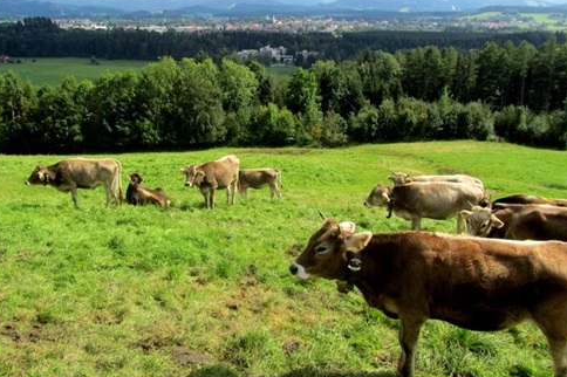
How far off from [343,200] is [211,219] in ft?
33.7

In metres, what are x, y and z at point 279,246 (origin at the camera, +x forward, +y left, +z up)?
(13.28, 0.11, -1.51)

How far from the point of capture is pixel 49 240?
11.8 metres

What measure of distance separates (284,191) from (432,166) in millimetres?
21713

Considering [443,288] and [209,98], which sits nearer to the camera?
[443,288]

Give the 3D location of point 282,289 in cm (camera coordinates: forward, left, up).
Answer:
(1024, 2, -204)

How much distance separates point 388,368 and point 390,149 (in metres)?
52.4

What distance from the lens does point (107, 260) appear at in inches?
431

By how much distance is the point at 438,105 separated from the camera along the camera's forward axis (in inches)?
3058

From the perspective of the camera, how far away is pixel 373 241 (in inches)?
300

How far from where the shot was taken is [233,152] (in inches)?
2223

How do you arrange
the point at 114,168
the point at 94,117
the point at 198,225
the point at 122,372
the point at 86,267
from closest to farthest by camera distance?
the point at 122,372, the point at 86,267, the point at 198,225, the point at 114,168, the point at 94,117

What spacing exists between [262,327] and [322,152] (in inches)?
1787

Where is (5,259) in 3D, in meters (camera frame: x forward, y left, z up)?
(10.66, 5.99, -1.53)

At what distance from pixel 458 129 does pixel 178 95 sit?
4105cm

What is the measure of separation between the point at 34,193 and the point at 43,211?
989cm

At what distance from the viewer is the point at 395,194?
683 inches

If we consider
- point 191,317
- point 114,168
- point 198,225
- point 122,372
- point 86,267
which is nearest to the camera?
point 122,372

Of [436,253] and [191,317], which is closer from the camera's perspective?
[436,253]

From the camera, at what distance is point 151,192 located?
812 inches

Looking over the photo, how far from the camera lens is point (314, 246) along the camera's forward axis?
7.64 metres

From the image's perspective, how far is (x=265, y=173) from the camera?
81.4 ft

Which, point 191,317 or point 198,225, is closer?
point 191,317
